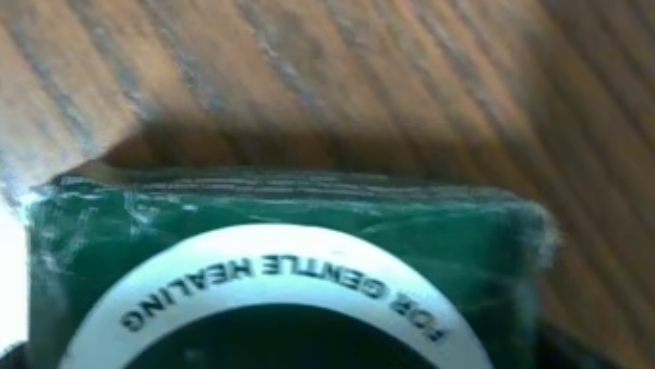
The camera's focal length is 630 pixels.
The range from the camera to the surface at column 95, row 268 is 2.7 in.
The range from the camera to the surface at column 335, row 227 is 2.9 in.
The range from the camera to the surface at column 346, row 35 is 3.8 in.
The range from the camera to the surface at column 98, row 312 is 2.8 in.
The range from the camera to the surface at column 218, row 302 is 2.8 in.
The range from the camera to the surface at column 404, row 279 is 2.9 in.
